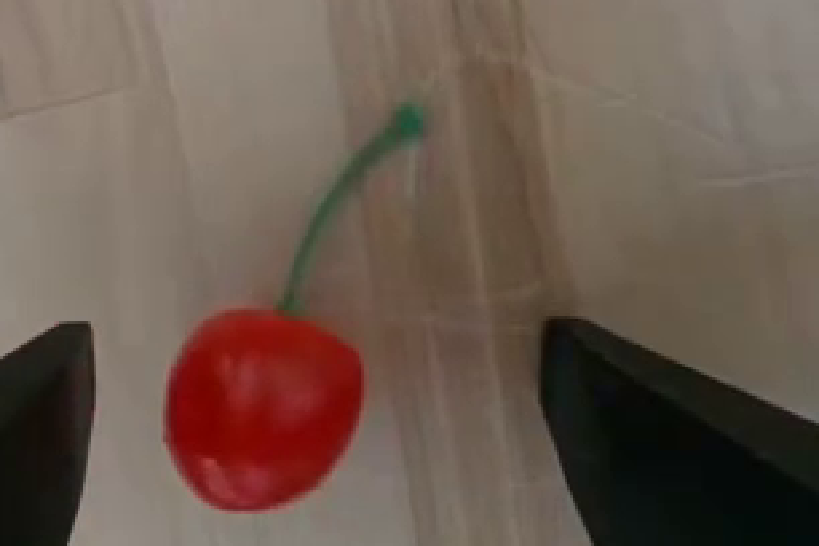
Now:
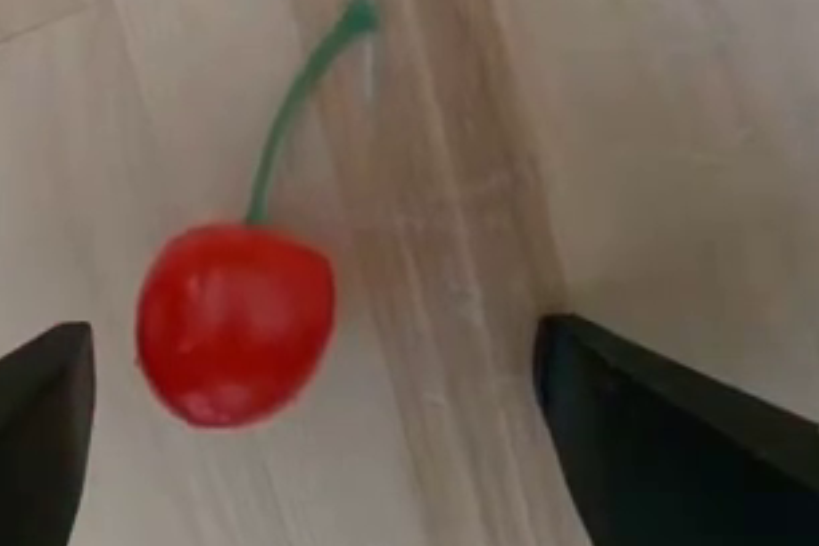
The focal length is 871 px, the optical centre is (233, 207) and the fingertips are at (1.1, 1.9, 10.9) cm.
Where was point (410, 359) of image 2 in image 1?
[427, 453]
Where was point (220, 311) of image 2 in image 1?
[250, 397]
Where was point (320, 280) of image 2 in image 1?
[350, 374]
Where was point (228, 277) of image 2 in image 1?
[260, 363]
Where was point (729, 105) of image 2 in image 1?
[758, 241]
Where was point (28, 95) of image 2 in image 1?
[73, 158]
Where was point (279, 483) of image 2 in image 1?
out of view
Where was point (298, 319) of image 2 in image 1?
[325, 411]
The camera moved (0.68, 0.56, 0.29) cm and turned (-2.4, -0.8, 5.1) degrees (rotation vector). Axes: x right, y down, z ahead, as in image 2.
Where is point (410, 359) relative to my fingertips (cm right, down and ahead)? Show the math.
Match in image 1: (427, 453)
Lens distortion: small
Corrected for the turn = (427, 453) rotated by (2.4, 0.8, -5.1) degrees = (457, 396)
Shift in x = 457 - 410 = 47 px
Pixels from centre = 457 - 233 = 224 px
Depth = (focal length * move right - pixels from centre * move ahead) / shift = (871 * 0.68 - 224 * 0.29) / 47 = (592.28 - 64.96) / 47 = 527.32 / 47 = 11.2 cm
Right of the camera = (x - centre x) * depth / focal length = (410 - 233) * 11.2 / 871 = 2.3 cm
Down from the camera = (y - centre y) * depth / focal length = (359 - 207) * 11.2 / 871 = 2.0 cm
Offset = (right, down, depth) - fingertips = (2.3, 2.0, 11.2) - (1.1, 1.9, 10.9) = (1.2, 0.1, 0.3) cm
Between the fingers? yes
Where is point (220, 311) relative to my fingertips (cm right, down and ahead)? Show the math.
Match in image 1: (250, 397)
Lens distortion: small
Corrected for the turn = (250, 397) rotated by (2.4, 0.8, -5.1) degrees = (277, 356)
Shift in x = 277 - 220 = 57 px
Pixels from centre = 277 - 233 = 44 px
Depth = (focal length * move right - pixels from centre * move ahead) / shift = (871 * 0.68 - 44 * 0.29) / 57 = (592.28 - 12.76) / 57 = 579.52 / 57 = 10.2 cm
Right of the camera = (x - centre x) * depth / focal length = (220 - 233) * 10.2 / 871 = -0.2 cm
Down from the camera = (y - centre y) * depth / focal length = (311 - 207) * 10.2 / 871 = 1.2 cm
Offset = (right, down, depth) - fingertips = (-0.2, 1.2, 10.2) - (1.1, 1.9, 10.9) = (-1.3, -0.7, -0.7) cm
Between the fingers? yes
